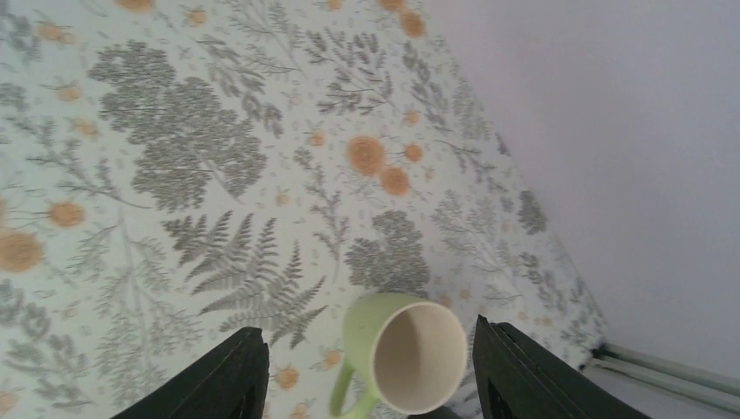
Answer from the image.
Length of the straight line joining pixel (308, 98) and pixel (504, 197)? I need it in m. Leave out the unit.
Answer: 0.251
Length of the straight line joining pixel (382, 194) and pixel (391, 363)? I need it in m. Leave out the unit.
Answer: 0.161
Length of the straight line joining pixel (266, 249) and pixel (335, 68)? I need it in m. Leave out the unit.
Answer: 0.188
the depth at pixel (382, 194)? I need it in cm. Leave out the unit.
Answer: 38.2
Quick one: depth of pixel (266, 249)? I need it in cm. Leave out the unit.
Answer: 33.5
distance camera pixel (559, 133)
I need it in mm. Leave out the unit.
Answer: 379
